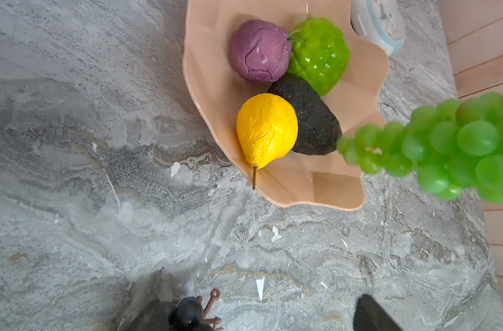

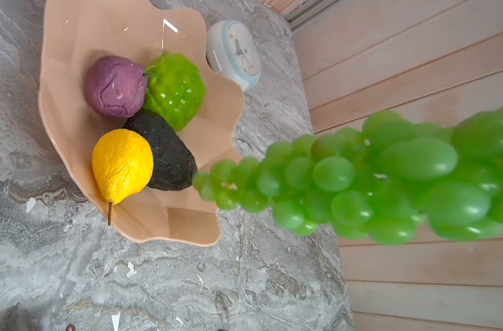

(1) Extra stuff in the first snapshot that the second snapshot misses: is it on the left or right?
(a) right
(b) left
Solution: (b)
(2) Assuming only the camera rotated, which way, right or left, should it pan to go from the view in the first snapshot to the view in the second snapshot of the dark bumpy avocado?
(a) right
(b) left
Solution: (a)
